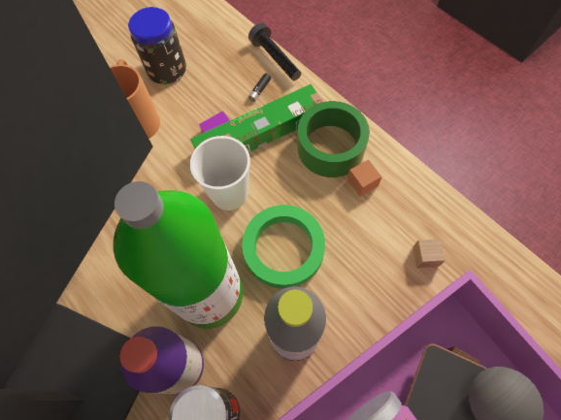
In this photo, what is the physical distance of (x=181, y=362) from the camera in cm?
45.9

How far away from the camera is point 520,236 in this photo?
1.46m

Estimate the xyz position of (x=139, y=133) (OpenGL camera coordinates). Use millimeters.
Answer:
(-153, 83, -489)

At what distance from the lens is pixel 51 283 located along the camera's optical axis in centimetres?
44.4

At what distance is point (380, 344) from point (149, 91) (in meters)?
0.52

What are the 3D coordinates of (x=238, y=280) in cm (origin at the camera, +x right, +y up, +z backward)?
(-5.1, -8.4, -54.9)

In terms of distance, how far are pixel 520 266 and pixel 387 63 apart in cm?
128.5

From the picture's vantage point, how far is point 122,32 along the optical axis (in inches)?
30.57

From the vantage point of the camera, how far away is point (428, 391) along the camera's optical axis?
1.692ft

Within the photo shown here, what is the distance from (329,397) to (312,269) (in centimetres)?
15.1

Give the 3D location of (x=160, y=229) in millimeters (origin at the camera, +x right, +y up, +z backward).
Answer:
(-88, -14, -335)

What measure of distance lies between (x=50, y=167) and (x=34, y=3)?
0.13m

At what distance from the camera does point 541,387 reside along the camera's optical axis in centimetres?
53.5

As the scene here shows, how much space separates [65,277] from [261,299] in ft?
0.79

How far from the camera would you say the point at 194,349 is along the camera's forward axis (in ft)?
1.75

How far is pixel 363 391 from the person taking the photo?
1.817ft

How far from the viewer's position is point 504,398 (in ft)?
1.46
